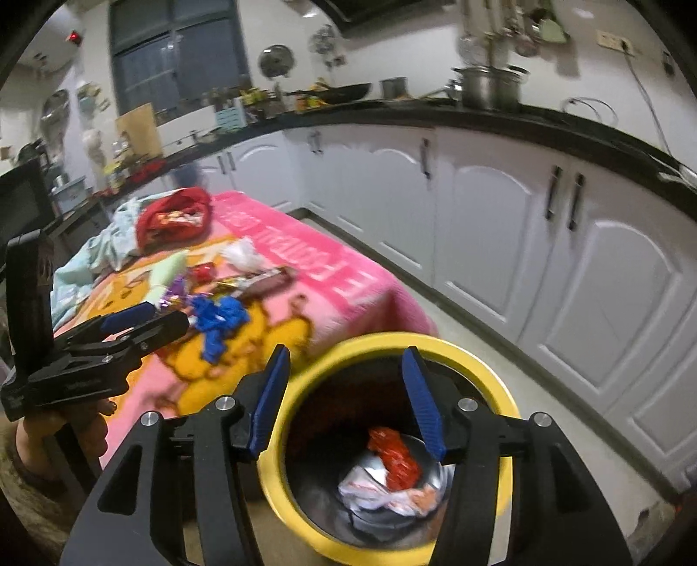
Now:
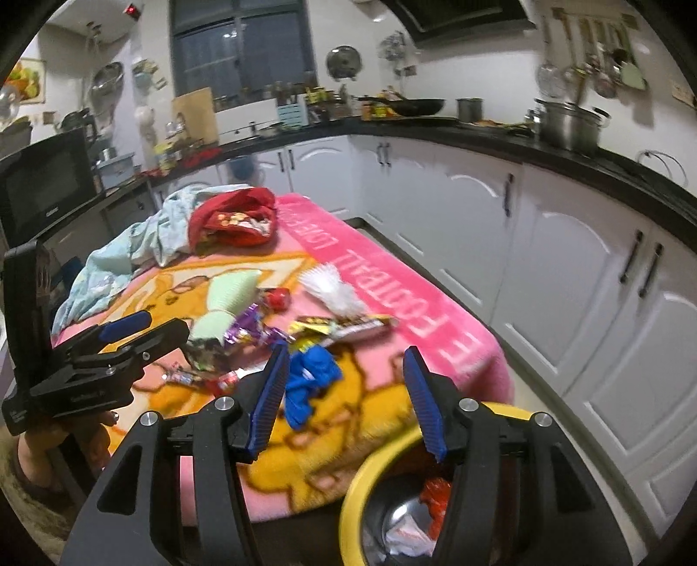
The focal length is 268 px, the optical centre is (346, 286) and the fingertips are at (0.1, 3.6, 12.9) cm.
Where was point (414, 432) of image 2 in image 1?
[320, 365]
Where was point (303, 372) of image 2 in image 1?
[216, 317]
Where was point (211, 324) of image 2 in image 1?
[151, 297]
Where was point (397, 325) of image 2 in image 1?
[297, 273]
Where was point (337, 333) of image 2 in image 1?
[244, 285]
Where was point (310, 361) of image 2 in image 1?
[221, 308]
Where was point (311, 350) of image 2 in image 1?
[222, 299]
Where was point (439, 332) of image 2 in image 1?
[336, 275]
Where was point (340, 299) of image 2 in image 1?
[245, 257]
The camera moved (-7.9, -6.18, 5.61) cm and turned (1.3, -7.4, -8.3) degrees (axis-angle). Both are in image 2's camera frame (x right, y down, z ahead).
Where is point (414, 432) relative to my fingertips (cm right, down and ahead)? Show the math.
Match in image 1: (320, 365)
Lens distortion: too large to triangulate
Depth ≈ 25.6 cm
Right of the camera ≈ 7.5 cm
Down from the camera ≈ 16.1 cm
Offset = (right, down, depth) − fingertips = (7.5, 16.1, 25.6) − (0.1, 3.6, 12.9) = (7.4, 12.5, 12.7) cm
Between the fingers? no
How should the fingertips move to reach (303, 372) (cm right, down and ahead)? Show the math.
Match in image 1: (216, 317)
Lens distortion: small
With the camera's turn undone = (216, 317) rotated by (-1.3, 7.4, 8.3) degrees = (253, 306)
Disparity in y = 306 − 372 = -66 px
Pixels from centre = 306 − 286 = 20 px
Depth = (focal length × move down − pixels from centre × move ahead) / disparity = (268 × (-6.18) − 20 × 5.61) / (-66) = (-1656.24 − 112.2) / (-66) = -1768.44 / (-66) = 26.8 cm
Right of the camera ≈ -4.4 cm
Down from the camera ≈ 9.0 cm
Offset = (right, down, depth) − fingertips = (-4.4, 9.0, 26.8) − (0.1, 3.6, 12.9) = (-4.5, 5.4, 13.9) cm
Between the fingers? no
